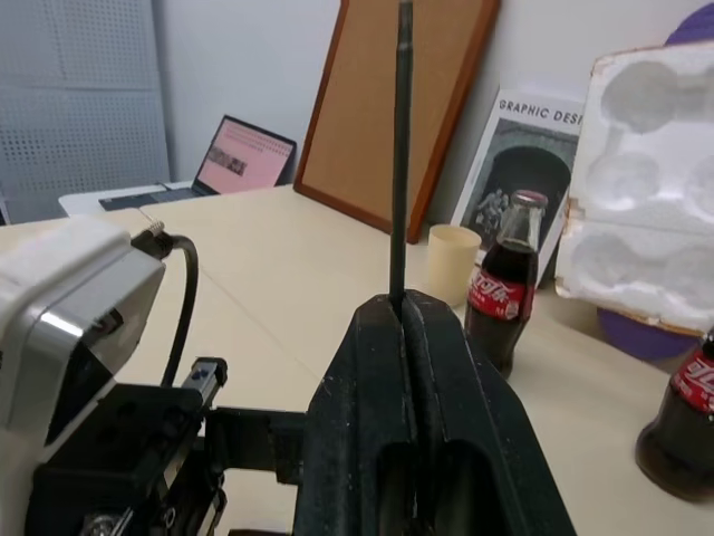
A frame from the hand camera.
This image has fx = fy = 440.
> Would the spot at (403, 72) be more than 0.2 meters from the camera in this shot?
No
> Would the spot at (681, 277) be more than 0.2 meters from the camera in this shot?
Yes
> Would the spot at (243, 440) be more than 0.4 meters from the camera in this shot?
No
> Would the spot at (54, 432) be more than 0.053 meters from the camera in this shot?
Yes
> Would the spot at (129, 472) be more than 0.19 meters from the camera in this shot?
No
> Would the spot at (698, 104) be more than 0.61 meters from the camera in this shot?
No
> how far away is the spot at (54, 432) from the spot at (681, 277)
0.498 meters
